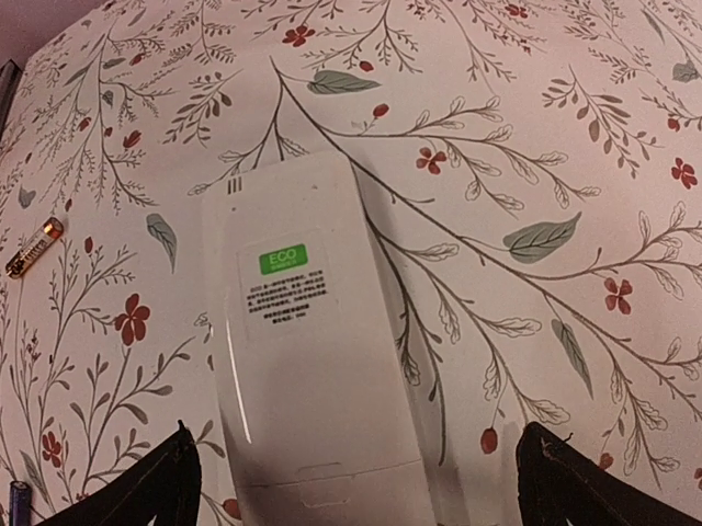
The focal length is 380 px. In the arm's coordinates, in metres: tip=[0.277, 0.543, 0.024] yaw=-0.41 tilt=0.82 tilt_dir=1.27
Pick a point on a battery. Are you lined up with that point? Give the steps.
Battery: at (49, 232)
Spot straight below the gripper: (357, 452)
Gap right in the picture ≈ -0.153 m
Gap up in the picture ≈ 0.084 m
Picture right, in the arm's axes = (cos(yaw), sin(yaw)) = (cos(-0.41), sin(-0.41)) = (0.917, -0.399)
Picture up, in the arm's axes = (-sin(yaw), cos(yaw)) = (0.399, 0.917)
Move = gap right · picture right + gap up · picture up = -0.153 · (0.917, -0.399) + 0.084 · (0.399, 0.917) = (-0.107, 0.138) m
New position = tip + move = (0.277, 0.543) + (-0.107, 0.138) = (0.170, 0.681) m
Length of the move = √((-0.107)² + 0.138²) = 0.175 m
Lined up (within 0.02 m)? 0.175 ≥ 0.02, so no
